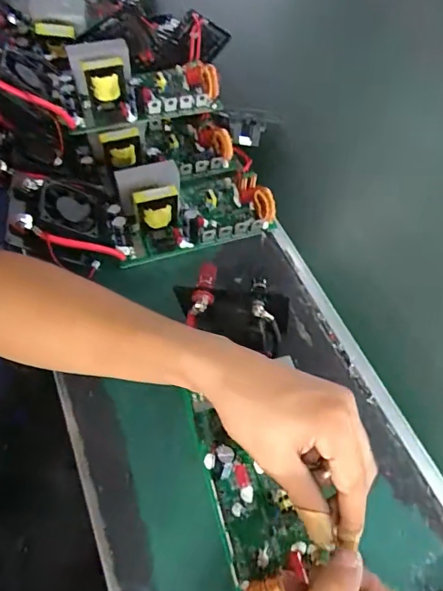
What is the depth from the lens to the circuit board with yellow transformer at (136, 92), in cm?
57.2
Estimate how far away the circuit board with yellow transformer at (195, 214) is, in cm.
54.0
